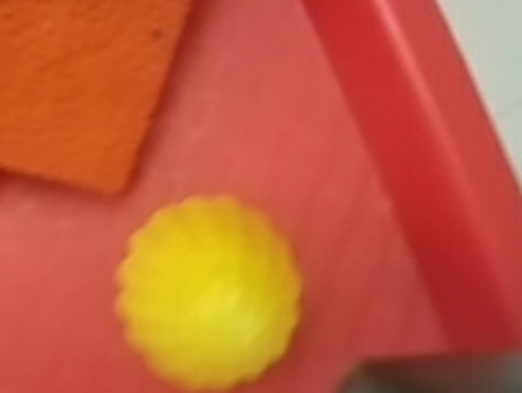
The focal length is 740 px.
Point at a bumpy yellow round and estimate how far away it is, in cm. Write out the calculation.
Pixel: (210, 293)
Endpoints: (142, 226), (277, 361)
Apparent size = sqrt((277 - 142)**2 + (361 - 226)**2) = 191 px
True size ~ 3.3 cm
Distance = focal length * true size / apparent size = 740 * 3.3 / 191 = 12.8 cm
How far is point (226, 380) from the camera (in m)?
0.125
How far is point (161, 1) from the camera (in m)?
0.119
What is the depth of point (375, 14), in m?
0.123
